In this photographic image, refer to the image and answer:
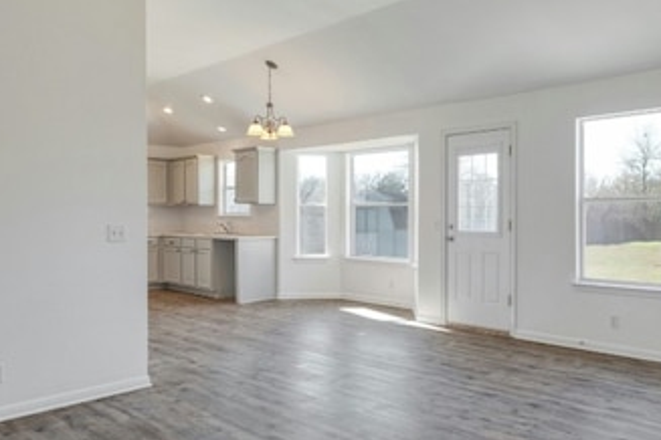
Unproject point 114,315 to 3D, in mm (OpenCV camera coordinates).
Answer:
(-1430, 661, 4060)

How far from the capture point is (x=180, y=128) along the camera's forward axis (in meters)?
9.47

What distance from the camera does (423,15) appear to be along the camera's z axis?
4592 mm

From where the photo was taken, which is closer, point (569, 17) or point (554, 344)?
point (569, 17)

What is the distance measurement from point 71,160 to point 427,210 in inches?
146

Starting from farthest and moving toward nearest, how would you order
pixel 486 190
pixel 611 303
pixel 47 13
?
pixel 486 190
pixel 611 303
pixel 47 13

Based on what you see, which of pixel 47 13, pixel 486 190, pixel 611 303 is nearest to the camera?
pixel 47 13

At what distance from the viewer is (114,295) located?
405cm

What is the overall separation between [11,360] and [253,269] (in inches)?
179

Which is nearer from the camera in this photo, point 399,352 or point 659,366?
point 659,366

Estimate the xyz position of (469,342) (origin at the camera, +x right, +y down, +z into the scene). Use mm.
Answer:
(1417, 1216, 5243)

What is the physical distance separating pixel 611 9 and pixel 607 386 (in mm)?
2786

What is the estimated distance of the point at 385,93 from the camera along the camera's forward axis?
244 inches

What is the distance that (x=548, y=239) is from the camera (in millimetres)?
5054

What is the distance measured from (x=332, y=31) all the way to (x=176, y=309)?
4.32 meters

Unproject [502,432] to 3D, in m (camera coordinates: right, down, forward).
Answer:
(1.00, 1.23, 3.00)

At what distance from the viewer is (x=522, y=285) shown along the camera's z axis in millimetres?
5295

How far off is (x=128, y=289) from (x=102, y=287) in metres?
0.17

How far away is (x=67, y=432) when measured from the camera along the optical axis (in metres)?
3.39

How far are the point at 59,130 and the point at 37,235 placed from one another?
26.8 inches

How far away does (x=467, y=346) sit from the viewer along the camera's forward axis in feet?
16.7

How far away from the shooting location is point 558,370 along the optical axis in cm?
415

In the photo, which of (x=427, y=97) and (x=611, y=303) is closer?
(x=611, y=303)
